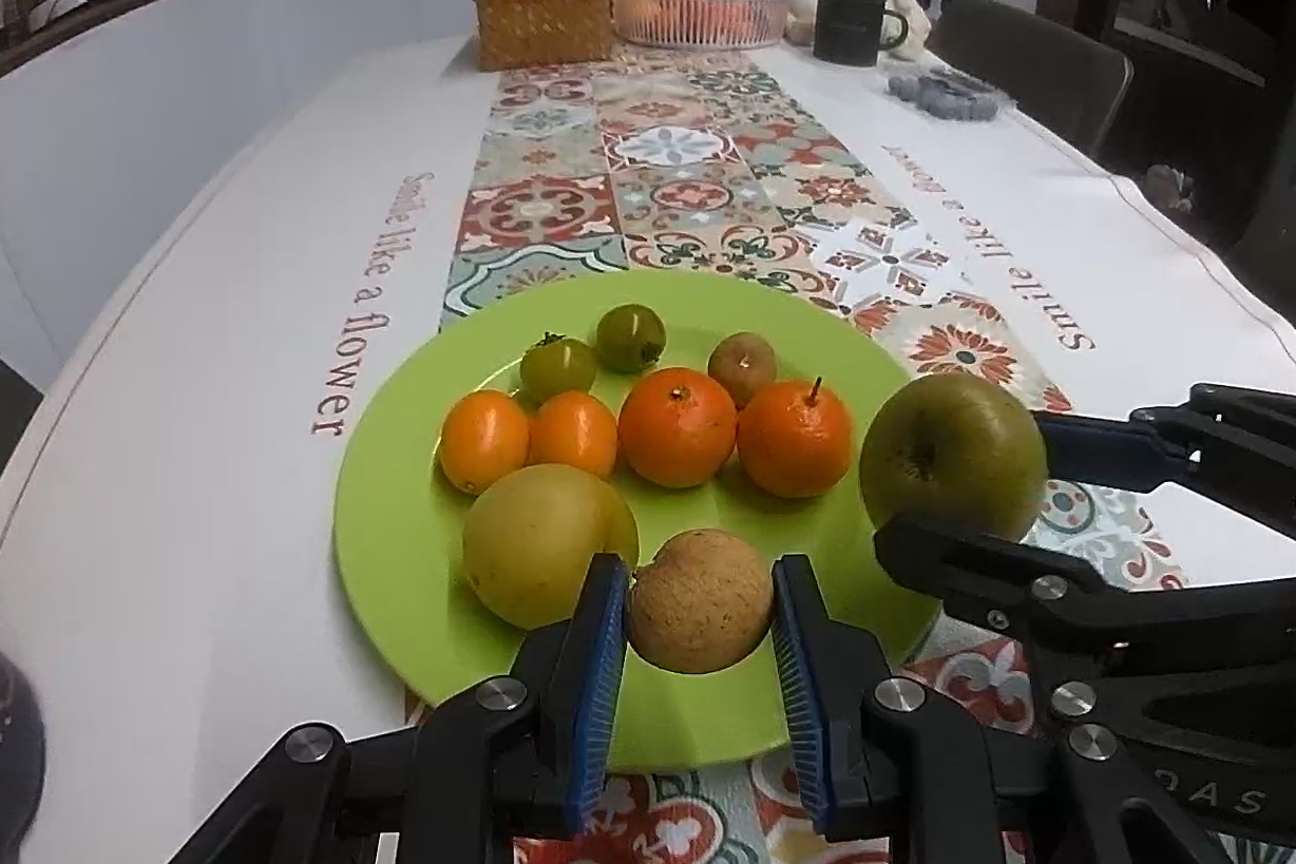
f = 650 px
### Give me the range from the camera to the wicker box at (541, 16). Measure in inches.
24.7 inches

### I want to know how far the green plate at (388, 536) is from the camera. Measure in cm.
19.3 centimetres

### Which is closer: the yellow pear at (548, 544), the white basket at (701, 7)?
the yellow pear

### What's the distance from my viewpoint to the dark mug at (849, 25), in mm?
673 millimetres

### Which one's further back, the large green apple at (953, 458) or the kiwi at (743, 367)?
the kiwi

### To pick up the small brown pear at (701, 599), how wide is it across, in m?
0.025 metres

